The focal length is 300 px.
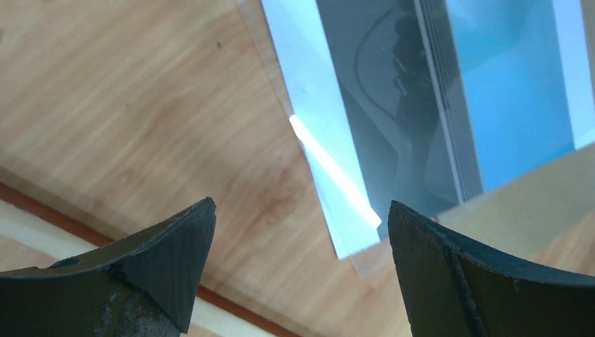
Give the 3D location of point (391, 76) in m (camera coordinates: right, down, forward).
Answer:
(0.064, -0.069, 0.221)

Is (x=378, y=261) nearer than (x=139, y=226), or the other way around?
(x=139, y=226)

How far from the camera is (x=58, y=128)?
162 millimetres

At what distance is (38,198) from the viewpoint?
0.161 meters

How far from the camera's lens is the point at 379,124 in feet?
0.725

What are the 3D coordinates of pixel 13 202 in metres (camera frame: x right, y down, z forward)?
(-0.143, 0.015, 0.148)

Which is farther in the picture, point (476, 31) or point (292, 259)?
point (476, 31)

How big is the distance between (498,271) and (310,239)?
152 mm

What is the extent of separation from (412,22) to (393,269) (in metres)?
0.189

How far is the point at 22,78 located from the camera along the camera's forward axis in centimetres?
15.5

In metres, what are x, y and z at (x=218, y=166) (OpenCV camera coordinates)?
(-0.053, -0.003, 0.190)

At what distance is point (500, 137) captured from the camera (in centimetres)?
26.0

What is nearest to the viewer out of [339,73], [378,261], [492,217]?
[339,73]

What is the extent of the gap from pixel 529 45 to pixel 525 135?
0.079m

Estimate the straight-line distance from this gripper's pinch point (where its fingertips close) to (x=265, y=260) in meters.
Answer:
0.074

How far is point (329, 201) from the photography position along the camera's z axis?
214 mm

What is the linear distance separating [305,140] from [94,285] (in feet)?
0.513

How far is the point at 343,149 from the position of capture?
0.214m

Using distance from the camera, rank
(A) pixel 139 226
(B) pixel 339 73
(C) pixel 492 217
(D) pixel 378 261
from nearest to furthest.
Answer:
(A) pixel 139 226, (B) pixel 339 73, (D) pixel 378 261, (C) pixel 492 217

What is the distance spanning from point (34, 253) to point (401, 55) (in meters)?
0.261

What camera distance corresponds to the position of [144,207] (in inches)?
7.02

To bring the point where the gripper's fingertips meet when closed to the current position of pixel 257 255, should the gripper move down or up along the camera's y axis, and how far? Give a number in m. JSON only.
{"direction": "down", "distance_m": 0.039}

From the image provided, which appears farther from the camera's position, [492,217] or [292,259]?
[492,217]

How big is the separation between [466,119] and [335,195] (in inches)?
5.11

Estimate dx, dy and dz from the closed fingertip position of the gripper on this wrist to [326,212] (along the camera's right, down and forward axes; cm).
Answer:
(1.8, 1.1, 6.5)

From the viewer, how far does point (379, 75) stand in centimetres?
21.8

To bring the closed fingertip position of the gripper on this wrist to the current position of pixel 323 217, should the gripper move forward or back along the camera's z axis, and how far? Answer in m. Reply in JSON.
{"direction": "forward", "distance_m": 0.066}
